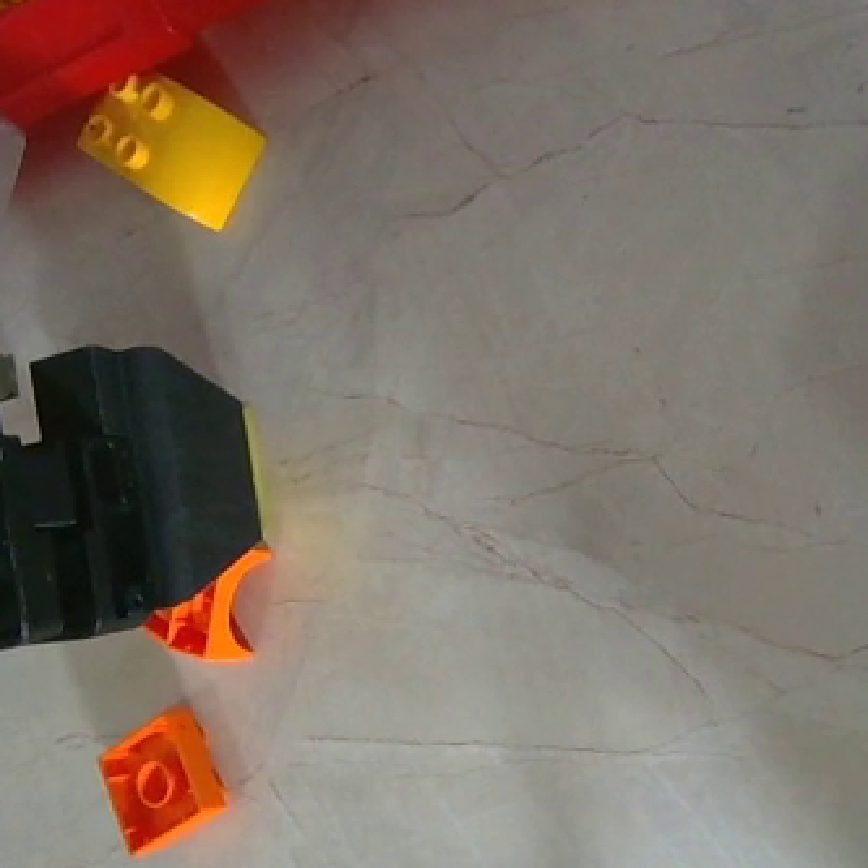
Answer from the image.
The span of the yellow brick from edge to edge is 3.2 cm.
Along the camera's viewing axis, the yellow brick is 29.7 cm out.
